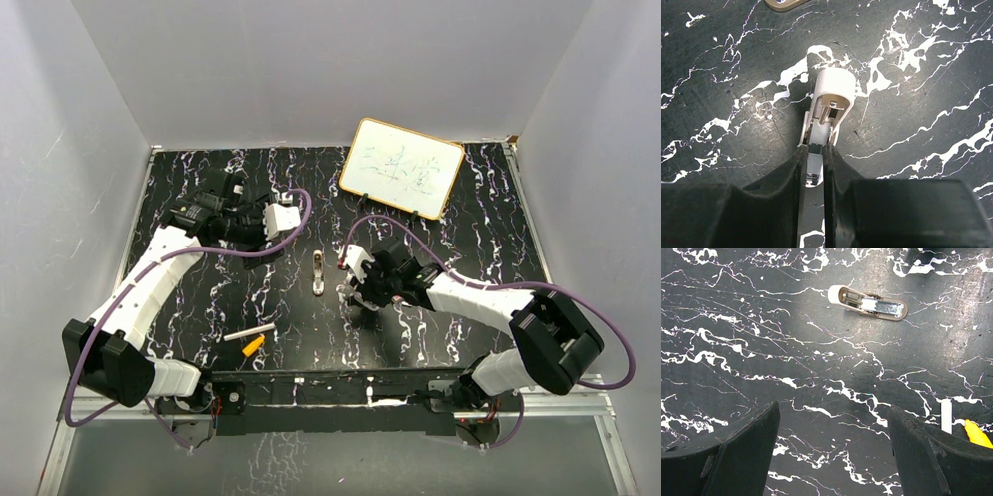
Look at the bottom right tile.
Euclidean distance to the white stick at (946, 416) from fingertips: 9 inches
Euclidean distance to the stapler at (868, 302) from fingertips: 8 inches
